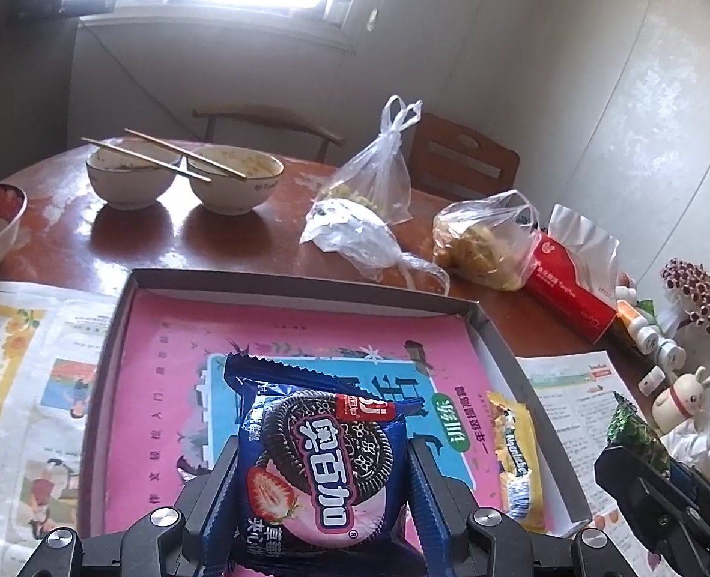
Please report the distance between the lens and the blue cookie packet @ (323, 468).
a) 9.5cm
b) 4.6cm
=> a
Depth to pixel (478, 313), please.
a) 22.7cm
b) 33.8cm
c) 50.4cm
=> b
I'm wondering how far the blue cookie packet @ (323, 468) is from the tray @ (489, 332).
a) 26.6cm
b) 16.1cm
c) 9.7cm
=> a
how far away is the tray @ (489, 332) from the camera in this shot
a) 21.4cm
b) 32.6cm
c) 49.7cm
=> b
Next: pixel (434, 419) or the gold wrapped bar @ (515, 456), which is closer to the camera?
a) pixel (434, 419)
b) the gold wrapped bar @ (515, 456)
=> b
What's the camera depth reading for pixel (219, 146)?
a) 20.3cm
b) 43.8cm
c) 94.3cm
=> b
